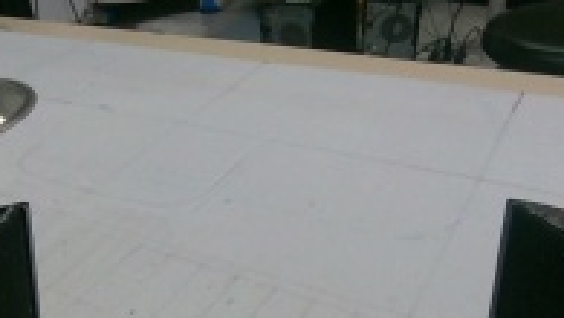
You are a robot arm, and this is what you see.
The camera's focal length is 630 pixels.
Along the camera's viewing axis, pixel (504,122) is 42.7 centimeters out.
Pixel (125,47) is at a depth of 60.4 centimeters.
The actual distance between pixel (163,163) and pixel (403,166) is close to 14.5 centimeters.
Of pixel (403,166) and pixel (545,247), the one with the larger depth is pixel (403,166).
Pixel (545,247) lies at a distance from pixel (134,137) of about 36.3 centimeters.
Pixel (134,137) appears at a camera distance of 42.9 centimeters.
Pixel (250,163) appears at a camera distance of 39.0 centimeters.
